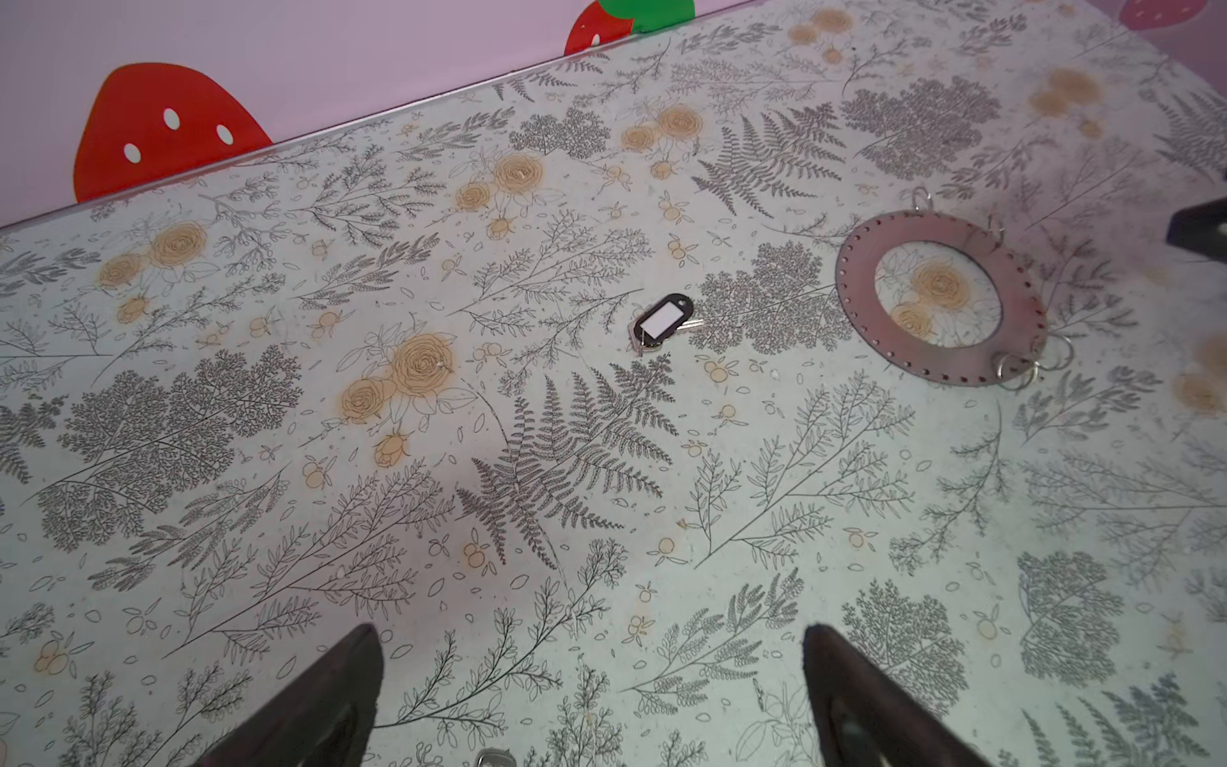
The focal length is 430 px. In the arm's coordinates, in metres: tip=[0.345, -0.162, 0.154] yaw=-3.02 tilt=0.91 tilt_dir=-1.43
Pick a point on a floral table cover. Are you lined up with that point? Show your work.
Floral table cover: at (339, 417)
Going straight down, the gripper lands at: (598, 634)
Gap right in the picture ≈ -0.162 m
Gap up in the picture ≈ 0.117 m
Picture right, in the arm's axes = (cos(yaw), sin(yaw)) = (cos(-3.02), sin(-3.02)) = (-0.993, -0.121)
Picture up, in the arm's axes = (-sin(yaw), cos(yaw)) = (0.121, -0.993)
Move = gap right × picture right + gap up × picture up = -0.162 × (-0.993, -0.121) + 0.117 × (0.121, -0.993) = (0.175, -0.097) m
Goal = tip + move = (0.345, -0.162) + (0.175, -0.097) = (0.520, -0.259) m
Distance to move = √(0.175² + (-0.097)²) = 0.200 m
Lined up (within 0.02 m)? 0.200 ≥ 0.02, so no
